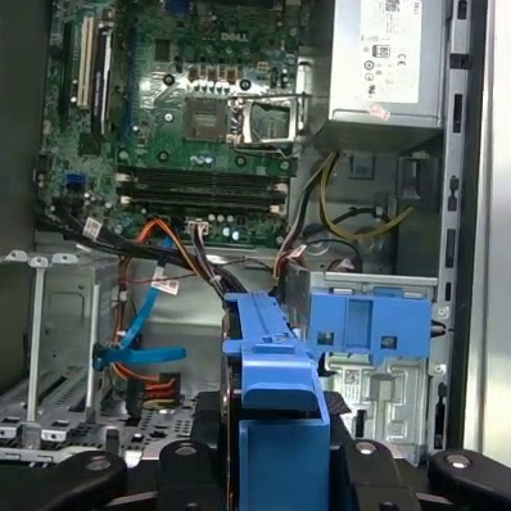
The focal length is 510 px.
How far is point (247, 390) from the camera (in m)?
0.121
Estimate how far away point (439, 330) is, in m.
0.341
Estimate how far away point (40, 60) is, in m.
0.471
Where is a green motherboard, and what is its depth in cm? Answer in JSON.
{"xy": [175, 104], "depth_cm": 49.3}
